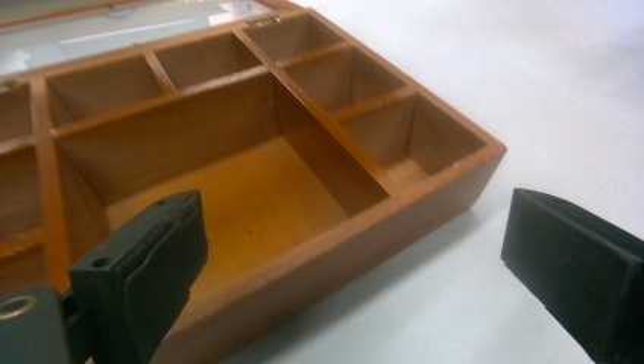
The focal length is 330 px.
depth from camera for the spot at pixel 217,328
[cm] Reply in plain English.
Approximately 12.0 centimetres.
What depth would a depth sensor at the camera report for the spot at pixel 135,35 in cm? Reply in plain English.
32.8 centimetres, roughly.
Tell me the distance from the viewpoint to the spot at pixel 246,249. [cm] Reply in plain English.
I'd estimate 18.1 centimetres.
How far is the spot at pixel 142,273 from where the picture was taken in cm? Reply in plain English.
Looks like 6.4 centimetres.
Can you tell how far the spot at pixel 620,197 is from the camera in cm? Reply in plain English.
Roughly 21.1 centimetres.
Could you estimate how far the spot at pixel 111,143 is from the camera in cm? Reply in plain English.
Looks like 18.1 centimetres.
